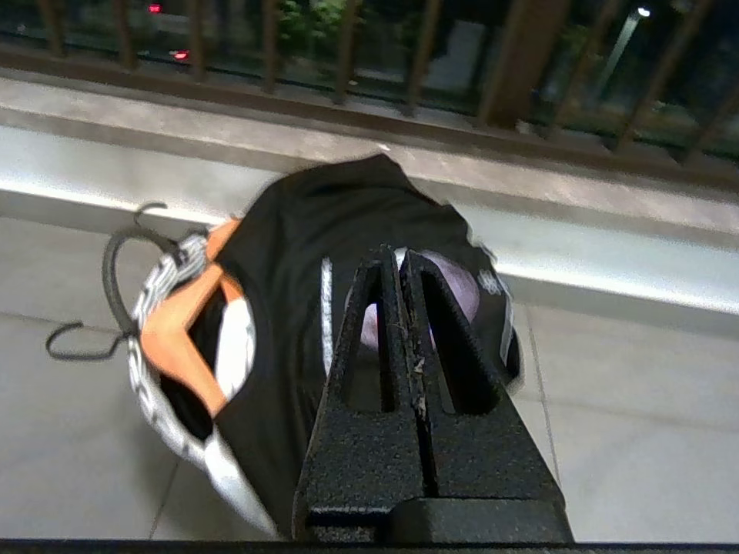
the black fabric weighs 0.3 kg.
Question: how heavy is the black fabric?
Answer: the black fabric weighs 0.3 kg.

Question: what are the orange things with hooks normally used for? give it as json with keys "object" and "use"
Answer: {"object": "clothes hanger", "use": "hanging up clothes"}

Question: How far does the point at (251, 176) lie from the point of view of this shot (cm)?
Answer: 91.3 cm.

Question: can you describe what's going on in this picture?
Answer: a black gripper points down toward a basket with dark fabric draped over it and orange hangers sticking out of one side. it sits on a pale tiled floor next to a low ledge with a railing on top. beyond the railing it's dark, with some greenery and a few lights.

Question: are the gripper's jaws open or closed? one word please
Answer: closed

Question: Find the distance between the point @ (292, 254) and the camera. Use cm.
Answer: 55.3 cm.

